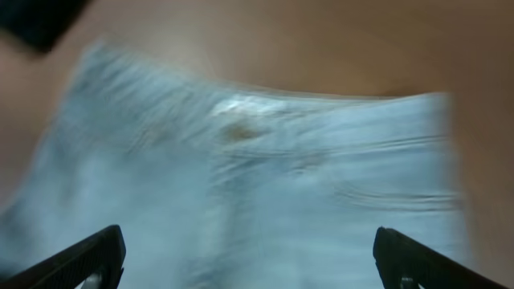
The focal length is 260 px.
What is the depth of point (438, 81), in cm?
24.4
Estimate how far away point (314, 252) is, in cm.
23.7
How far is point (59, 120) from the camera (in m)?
0.29
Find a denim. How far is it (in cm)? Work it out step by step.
Location: (249, 180)
Edge pixels: (35, 154), (463, 217)
Span in the image = sqrt((463 - 35)^2 + (217 - 154)^2) = 433 px
Physical span: about 43.7 cm
Depth = focal length * physical span / span in the image = 260 * 43.7 / 433 = 26.2 cm
